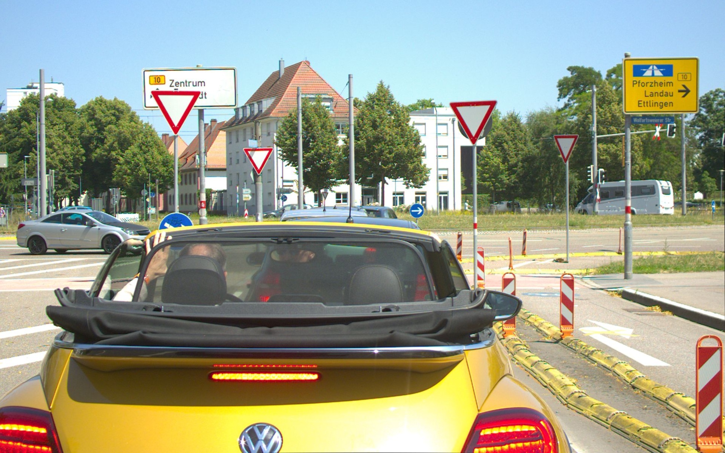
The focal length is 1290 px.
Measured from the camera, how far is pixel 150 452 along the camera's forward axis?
3.33 m

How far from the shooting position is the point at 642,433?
8406 mm

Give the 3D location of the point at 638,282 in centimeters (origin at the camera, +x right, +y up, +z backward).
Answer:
(545, -119, -2530)

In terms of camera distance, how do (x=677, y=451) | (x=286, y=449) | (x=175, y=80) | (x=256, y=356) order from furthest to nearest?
(x=175, y=80) → (x=677, y=451) → (x=256, y=356) → (x=286, y=449)

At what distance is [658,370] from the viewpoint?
12224 mm

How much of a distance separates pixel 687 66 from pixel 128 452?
929 inches

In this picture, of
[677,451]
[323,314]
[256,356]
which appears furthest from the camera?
[677,451]

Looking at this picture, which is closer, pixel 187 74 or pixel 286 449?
pixel 286 449

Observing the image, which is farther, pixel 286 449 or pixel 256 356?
pixel 256 356

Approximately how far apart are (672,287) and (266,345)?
20.5 meters

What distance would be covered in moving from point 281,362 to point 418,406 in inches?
17.3

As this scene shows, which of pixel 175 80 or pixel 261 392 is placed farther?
pixel 175 80

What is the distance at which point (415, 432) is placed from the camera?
3.39m

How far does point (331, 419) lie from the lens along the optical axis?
3.45m

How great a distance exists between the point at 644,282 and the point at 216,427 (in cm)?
2238

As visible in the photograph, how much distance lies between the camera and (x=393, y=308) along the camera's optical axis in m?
4.63

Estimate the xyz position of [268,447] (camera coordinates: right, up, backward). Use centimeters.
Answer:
(-24, -60, -344)

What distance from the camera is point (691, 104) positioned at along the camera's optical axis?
25.6m

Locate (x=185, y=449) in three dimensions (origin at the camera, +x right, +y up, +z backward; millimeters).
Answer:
(-452, -586, -3346)

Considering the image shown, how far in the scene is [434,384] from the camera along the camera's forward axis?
3.45 meters

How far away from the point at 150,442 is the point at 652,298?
17.8 metres

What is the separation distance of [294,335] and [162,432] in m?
0.55

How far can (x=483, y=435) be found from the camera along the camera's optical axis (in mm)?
3553
